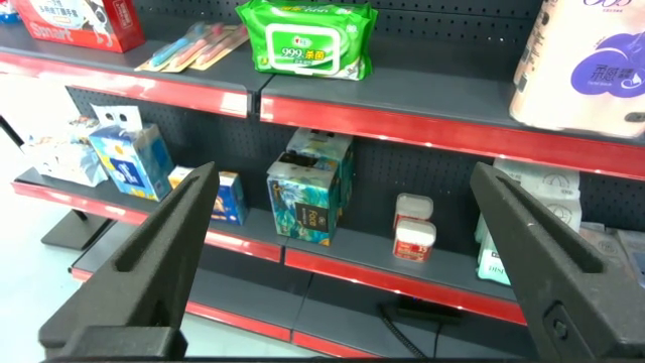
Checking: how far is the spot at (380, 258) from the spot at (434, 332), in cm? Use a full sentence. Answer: Measured point to point, the spot at (380, 258) and the spot at (434, 332) are 40.4 cm apart.
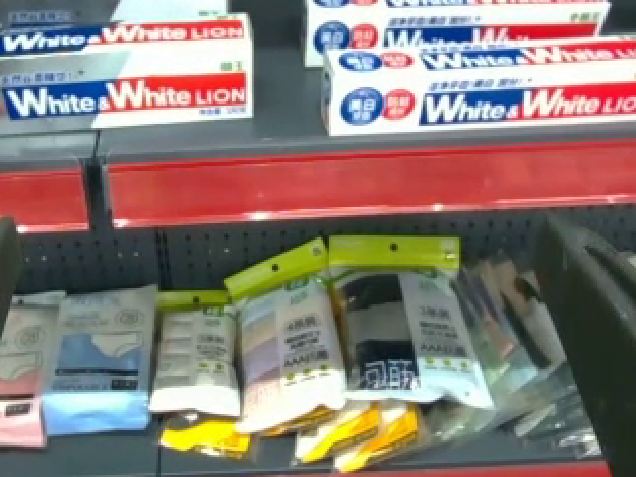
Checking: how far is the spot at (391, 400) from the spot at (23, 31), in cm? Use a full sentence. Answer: Measured point to point, the spot at (391, 400) and the spot at (23, 31) are 48.8 cm apart.
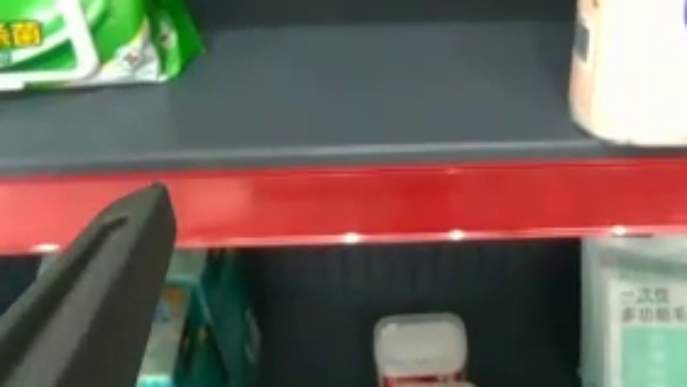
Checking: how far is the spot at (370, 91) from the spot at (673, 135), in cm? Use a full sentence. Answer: Measured point to point, the spot at (370, 91) and the spot at (673, 135) are 16.3 cm apart.
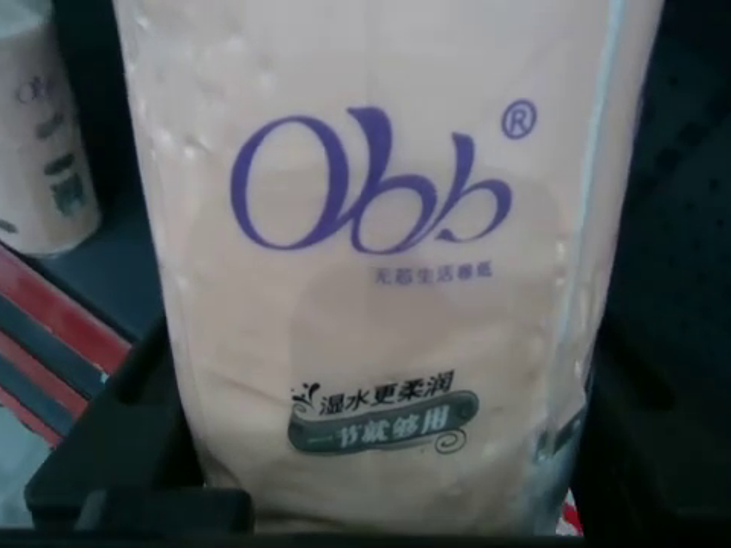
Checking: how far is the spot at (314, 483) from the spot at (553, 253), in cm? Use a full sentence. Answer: Measured point to point, the spot at (314, 483) and the spot at (553, 253) are 4.9 cm apart.
